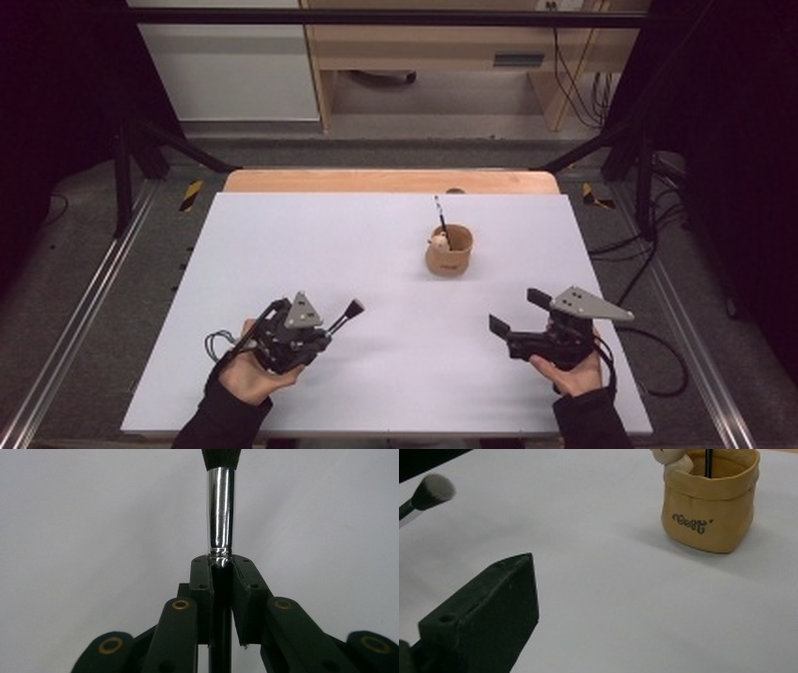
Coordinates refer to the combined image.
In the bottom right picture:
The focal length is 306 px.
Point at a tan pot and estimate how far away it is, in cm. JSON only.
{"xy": [710, 497], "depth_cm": 23.3}
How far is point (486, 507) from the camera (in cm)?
40.4
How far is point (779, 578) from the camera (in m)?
0.242
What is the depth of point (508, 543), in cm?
33.4
